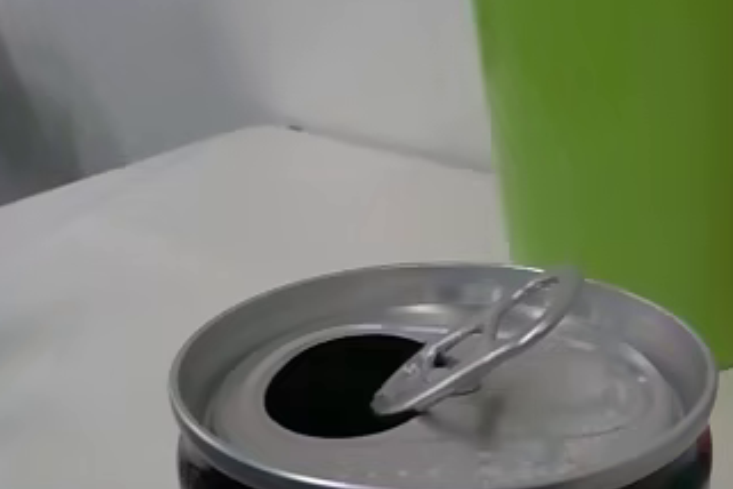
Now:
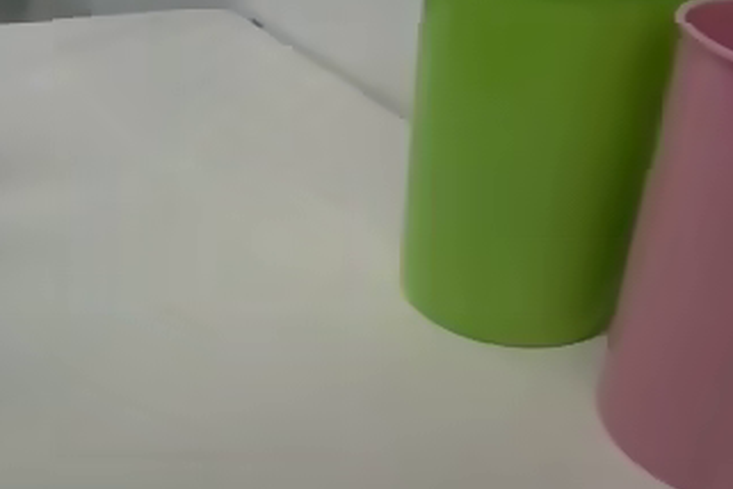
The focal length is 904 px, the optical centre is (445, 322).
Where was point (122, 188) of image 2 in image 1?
[179, 314]
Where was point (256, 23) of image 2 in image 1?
[295, 128]
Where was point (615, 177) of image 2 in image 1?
out of view
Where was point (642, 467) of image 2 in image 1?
out of view
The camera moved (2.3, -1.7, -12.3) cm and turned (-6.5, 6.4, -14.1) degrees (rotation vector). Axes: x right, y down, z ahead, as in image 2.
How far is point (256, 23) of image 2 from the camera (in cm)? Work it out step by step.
Same point in image 1: (295, 128)
Lens distortion: small
Corrected for the turn = (295, 128) rotated by (6.5, -6.4, 14.1) degrees = (251, -33)
Disparity in y = -33 - 23 = -56 px
Pixels from centre = -33 - 322 = -355 px
Depth = (focal length * move down - pixels from centre * move ahead) / disparity = (904 * (-1.7) - (-355) * (-12.3)) / (-56) = (-1536.8 - 4366.5) / (-56) = -5903.3 / (-56) = 105.4 cm
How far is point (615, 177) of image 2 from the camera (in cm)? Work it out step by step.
Same point in image 1: out of view, so can't triangulate
Depth: about 51.1 cm
